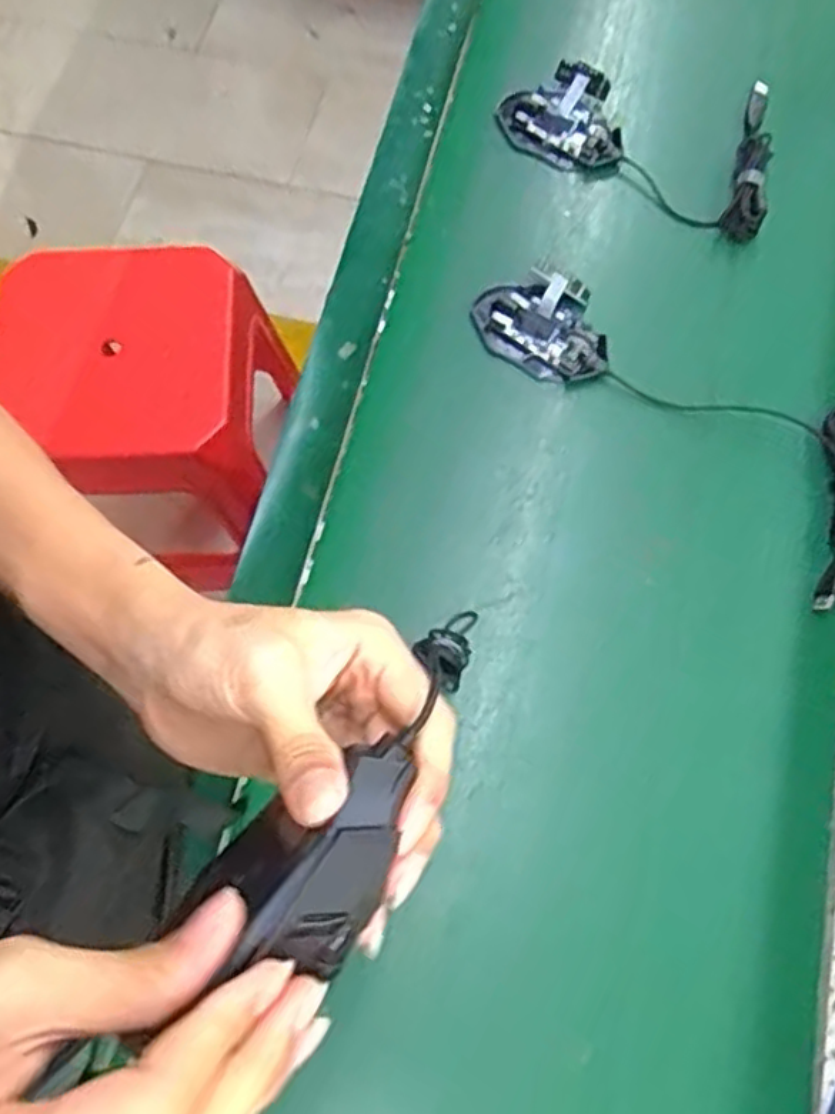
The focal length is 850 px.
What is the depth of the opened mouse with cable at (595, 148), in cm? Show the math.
Opposite edges: (495, 120), (771, 150)
Real size ≈ 24.8 cm
Apparent size = sqrt((771 - 495)^2 + (150 - 120)^2) = 278 px
Depth = focal length * real size / apparent size = 850 * 24.8 / 278 = 75.8 cm
